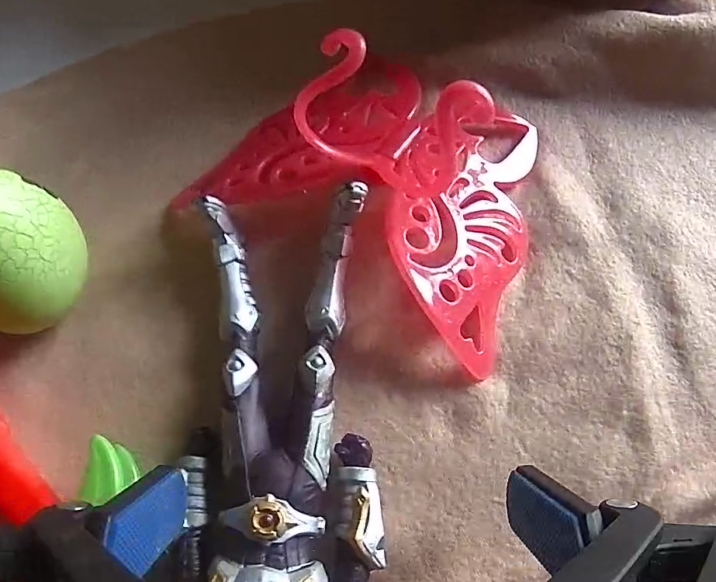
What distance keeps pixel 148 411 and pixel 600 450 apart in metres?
0.148

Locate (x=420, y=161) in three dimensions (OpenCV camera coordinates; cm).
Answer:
(2.1, -4.4, 19.3)

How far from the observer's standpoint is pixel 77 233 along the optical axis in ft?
0.569

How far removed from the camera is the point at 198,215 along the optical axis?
0.675ft

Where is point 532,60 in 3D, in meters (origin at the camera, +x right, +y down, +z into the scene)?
(0.073, -0.098, 0.223)

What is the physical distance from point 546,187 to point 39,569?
0.657ft

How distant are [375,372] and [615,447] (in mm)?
84

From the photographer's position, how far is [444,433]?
17.5 centimetres

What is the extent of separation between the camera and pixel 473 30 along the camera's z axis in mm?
237

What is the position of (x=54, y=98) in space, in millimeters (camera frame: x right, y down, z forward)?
(-141, -93, 235)

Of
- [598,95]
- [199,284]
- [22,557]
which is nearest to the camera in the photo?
[22,557]

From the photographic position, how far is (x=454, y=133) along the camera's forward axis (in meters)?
0.203

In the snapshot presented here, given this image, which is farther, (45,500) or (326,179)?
(326,179)

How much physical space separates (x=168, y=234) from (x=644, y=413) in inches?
7.05

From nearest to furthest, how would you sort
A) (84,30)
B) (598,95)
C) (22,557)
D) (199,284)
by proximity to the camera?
(22,557) → (199,284) → (598,95) → (84,30)

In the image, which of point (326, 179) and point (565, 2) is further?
point (565, 2)

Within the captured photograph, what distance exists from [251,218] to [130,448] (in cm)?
9.0

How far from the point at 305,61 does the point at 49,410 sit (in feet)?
0.571

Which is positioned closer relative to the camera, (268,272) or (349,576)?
(349,576)

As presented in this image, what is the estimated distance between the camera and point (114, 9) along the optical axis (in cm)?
26.4

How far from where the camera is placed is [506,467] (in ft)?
0.561

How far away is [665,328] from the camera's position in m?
0.189

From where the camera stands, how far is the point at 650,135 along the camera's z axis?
0.733 ft
